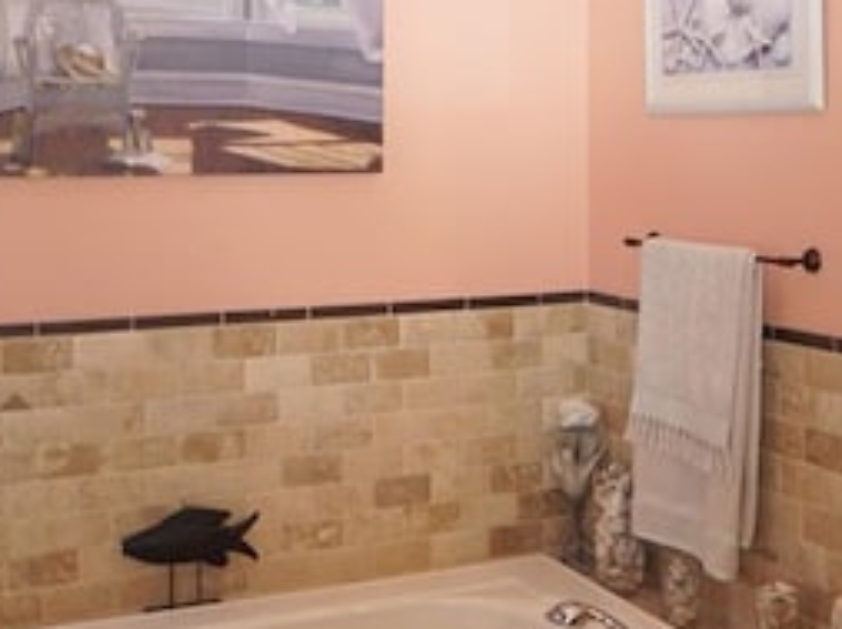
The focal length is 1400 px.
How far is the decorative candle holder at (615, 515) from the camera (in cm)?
305.9
